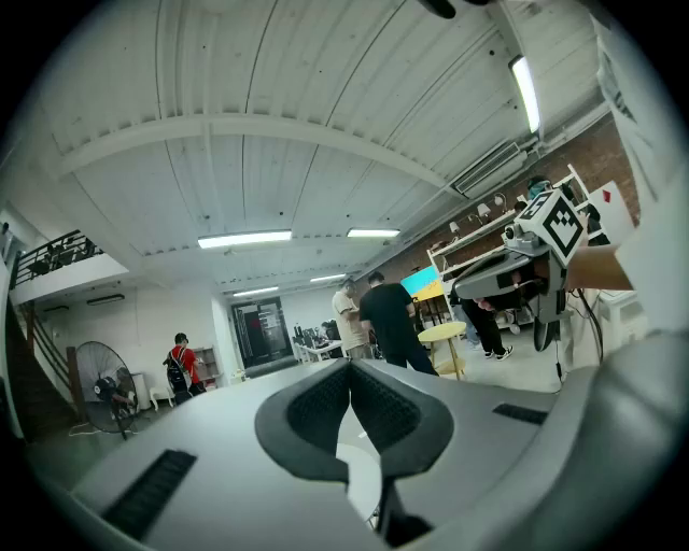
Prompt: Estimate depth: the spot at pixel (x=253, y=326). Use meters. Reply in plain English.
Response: It's 5.62 m away.

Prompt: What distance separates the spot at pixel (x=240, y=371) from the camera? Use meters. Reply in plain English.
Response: Around 3.31 m.

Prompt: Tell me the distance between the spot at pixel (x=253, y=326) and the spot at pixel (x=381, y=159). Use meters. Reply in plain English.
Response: Estimated: 6.59 m.

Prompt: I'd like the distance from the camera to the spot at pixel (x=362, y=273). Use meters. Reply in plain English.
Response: The spot at pixel (x=362, y=273) sits about 6.01 m away.

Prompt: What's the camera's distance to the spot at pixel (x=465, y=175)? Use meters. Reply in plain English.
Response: Its depth is about 2.28 m.

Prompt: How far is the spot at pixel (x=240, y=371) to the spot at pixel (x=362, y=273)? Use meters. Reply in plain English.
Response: Approximately 4.91 m.

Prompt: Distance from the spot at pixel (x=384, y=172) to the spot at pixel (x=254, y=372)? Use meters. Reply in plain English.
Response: I get 6.80 m.

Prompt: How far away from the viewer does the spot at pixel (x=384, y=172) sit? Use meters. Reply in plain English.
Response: Approximately 2.14 m.

